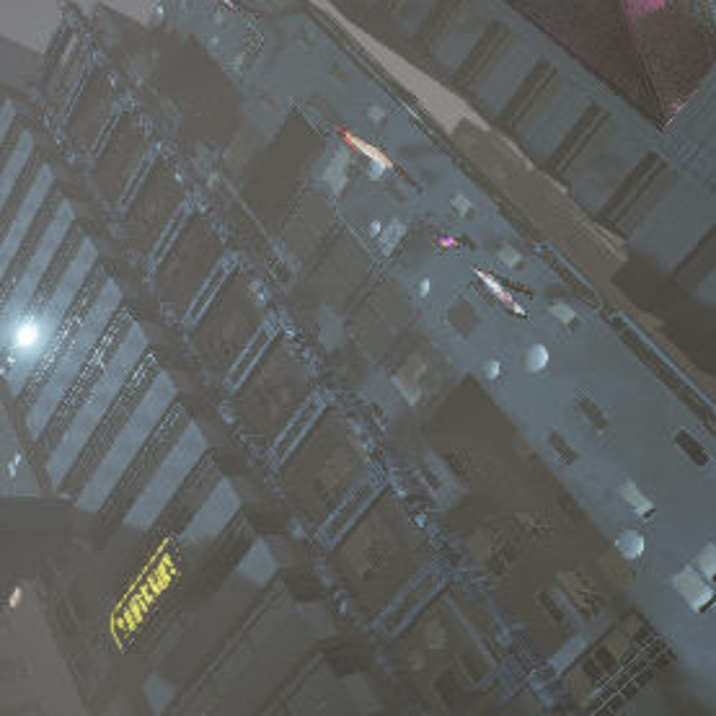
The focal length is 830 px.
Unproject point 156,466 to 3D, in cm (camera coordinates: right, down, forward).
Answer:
(-797, 457, 3495)

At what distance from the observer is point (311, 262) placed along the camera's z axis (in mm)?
34449

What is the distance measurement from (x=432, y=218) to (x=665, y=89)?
2187 cm

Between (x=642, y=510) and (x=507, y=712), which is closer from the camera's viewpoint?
(x=642, y=510)

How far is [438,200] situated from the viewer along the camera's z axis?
1196 inches

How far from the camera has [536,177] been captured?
4279cm

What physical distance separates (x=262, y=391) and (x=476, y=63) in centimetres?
1569

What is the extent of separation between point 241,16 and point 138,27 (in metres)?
12.2

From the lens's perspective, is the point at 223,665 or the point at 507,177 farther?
the point at 507,177

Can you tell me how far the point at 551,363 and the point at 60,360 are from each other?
24.3 m

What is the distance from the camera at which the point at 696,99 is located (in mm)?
22581

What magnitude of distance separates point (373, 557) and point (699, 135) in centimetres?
1796

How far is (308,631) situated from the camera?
27.6 meters

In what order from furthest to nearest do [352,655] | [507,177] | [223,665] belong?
[507,177] → [223,665] → [352,655]

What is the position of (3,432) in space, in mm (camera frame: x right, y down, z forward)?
(-18235, 4180, 46385)

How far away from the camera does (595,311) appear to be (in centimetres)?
2544

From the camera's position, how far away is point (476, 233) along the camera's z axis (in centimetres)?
2896

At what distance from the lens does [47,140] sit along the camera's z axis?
1806 inches

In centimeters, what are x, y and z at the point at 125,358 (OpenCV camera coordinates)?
(-958, 17, 3695)

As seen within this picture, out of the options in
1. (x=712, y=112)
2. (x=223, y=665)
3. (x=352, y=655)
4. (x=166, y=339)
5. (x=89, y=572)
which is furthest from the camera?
(x=89, y=572)

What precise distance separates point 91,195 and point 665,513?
31.1 metres

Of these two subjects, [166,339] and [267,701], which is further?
[166,339]

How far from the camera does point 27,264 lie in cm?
4444
